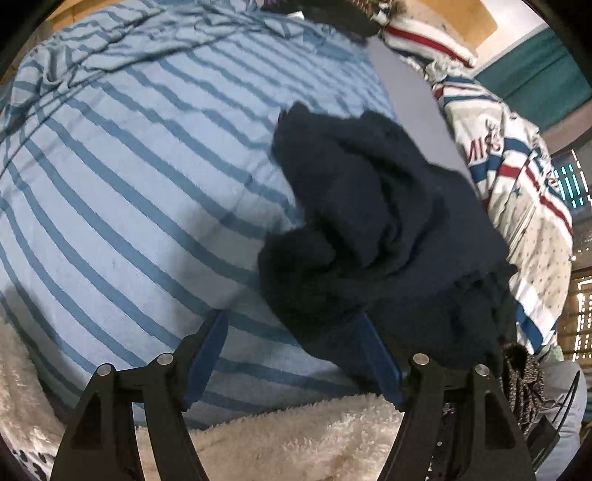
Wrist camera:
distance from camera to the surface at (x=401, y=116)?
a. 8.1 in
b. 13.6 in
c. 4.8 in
b
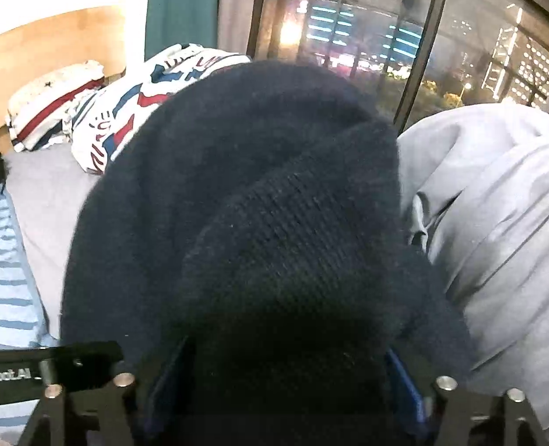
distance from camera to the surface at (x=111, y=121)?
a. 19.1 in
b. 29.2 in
a
